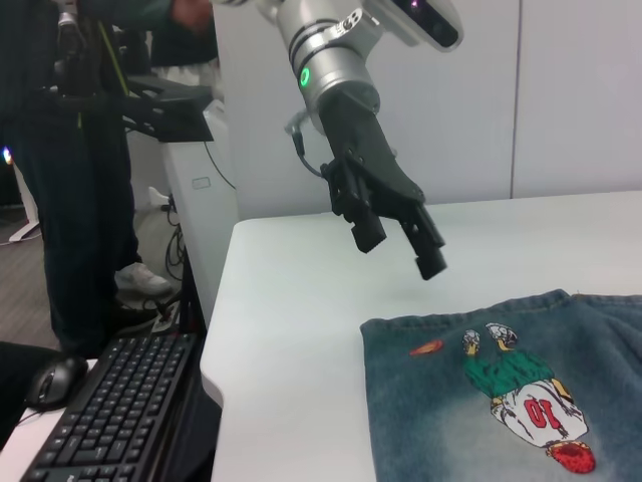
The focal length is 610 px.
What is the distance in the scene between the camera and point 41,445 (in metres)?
0.71

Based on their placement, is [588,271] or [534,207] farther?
[534,207]

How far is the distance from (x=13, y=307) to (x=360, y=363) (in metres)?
2.15

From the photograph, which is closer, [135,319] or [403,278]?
[403,278]

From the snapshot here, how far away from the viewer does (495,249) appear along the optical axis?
663mm

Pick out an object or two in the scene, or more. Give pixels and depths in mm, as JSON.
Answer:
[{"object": "person", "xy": [70, 171], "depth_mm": 1505}, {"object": "mouse", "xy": [55, 380], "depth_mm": 793}, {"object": "keyboard", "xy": [111, 412], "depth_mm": 741}]

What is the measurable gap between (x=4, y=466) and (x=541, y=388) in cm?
59.2

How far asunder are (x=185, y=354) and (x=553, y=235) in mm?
513

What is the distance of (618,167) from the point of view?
84.0 centimetres

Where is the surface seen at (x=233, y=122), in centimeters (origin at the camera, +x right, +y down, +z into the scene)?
(-12.2, -15.6, 78.8)

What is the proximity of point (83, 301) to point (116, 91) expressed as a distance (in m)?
0.60

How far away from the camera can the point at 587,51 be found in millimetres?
780

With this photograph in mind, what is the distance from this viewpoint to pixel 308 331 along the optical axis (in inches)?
20.47

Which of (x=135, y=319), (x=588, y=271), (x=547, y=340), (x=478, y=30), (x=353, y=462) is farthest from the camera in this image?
(x=135, y=319)

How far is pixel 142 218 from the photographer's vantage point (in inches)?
109.97

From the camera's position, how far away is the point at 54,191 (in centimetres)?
151.6

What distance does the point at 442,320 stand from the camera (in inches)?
20.41

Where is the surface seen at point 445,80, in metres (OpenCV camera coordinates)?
(0.151, -0.207, 0.782)
